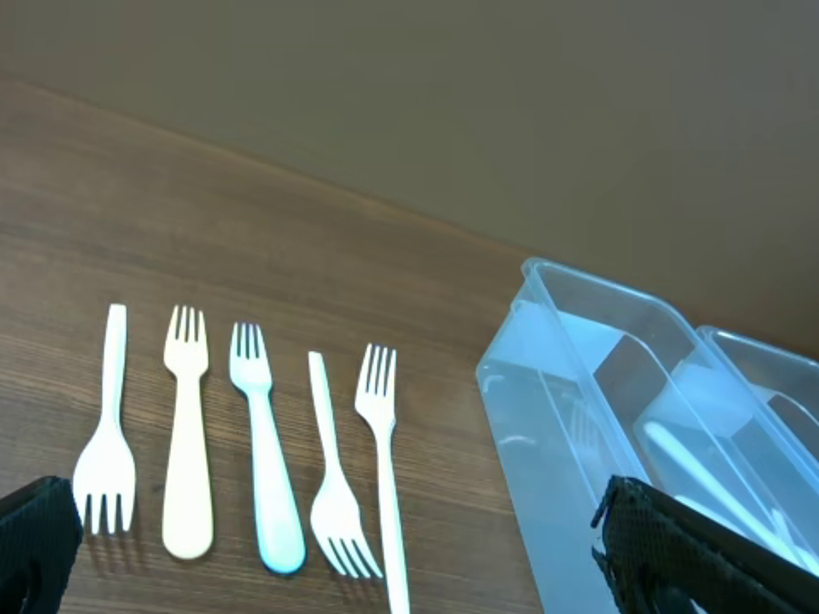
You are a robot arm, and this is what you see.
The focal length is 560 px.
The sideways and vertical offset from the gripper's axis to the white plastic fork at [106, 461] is 111 millimeters left and 106 millimeters down.
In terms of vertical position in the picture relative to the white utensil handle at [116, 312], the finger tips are further down.
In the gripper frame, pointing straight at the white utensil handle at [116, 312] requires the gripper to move down.
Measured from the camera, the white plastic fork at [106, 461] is 259 millimeters away.
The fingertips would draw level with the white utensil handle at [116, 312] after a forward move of 234 millimeters.
